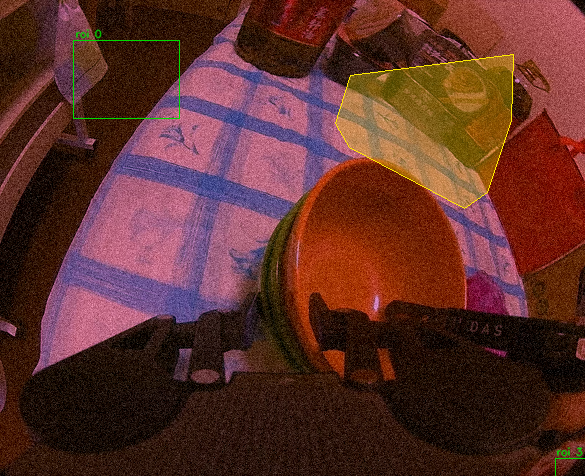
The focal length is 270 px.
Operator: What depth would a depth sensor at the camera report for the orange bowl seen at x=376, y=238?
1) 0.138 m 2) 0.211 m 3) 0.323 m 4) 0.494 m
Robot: 2
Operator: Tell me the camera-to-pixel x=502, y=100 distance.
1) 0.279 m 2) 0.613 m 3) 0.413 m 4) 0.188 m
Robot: 3
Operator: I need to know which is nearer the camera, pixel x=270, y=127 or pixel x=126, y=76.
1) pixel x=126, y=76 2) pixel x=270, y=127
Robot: 2
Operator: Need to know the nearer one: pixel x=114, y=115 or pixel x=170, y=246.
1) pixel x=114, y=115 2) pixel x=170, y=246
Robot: 2
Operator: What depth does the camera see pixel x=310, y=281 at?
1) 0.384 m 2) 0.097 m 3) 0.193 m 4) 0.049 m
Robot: 3
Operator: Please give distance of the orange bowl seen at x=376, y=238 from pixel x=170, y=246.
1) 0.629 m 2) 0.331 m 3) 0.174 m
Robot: 3
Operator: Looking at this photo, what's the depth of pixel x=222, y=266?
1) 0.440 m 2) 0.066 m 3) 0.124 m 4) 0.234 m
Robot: 4
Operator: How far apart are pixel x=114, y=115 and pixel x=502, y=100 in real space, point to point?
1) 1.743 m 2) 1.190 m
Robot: 2
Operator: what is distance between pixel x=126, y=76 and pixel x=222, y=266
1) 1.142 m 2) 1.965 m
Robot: 1
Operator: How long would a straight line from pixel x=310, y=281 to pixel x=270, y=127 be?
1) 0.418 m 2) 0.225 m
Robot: 2
